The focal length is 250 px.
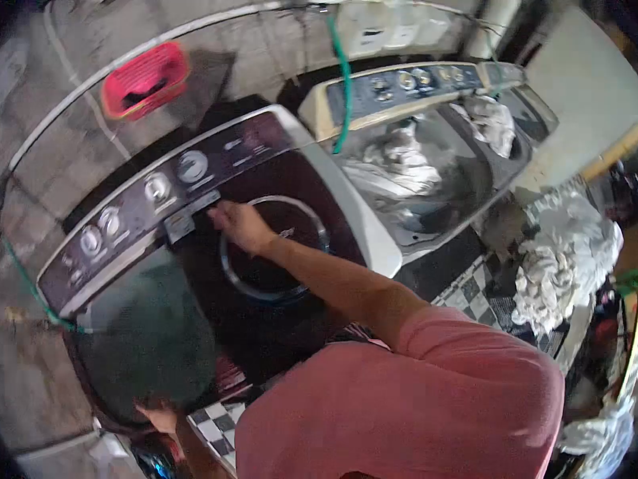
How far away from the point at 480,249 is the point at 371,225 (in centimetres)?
147.4

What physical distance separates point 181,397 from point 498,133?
4.167 ft

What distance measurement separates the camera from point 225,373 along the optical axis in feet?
1.41

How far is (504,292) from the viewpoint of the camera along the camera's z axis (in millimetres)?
1412

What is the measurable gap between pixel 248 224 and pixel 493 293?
179.7 centimetres

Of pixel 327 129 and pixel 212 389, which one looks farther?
pixel 327 129

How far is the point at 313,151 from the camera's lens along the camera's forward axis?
556 millimetres

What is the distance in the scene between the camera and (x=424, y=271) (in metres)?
1.51

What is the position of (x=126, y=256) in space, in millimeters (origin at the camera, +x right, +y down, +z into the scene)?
(-472, 41, 461)

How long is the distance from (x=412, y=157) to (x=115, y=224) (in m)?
0.81

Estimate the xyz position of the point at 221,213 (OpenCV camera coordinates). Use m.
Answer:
(-0.168, -0.044, 0.396)

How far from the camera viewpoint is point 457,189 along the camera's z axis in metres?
0.77

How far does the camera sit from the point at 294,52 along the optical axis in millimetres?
670

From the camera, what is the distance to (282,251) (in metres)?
0.40

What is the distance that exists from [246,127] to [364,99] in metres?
0.33

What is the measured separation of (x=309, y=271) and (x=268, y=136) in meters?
0.33

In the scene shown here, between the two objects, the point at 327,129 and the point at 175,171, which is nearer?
the point at 175,171

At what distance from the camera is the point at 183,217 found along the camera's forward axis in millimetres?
453

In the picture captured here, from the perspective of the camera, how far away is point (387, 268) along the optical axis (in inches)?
19.28

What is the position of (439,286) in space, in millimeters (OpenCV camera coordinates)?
(817, 317, 1505)
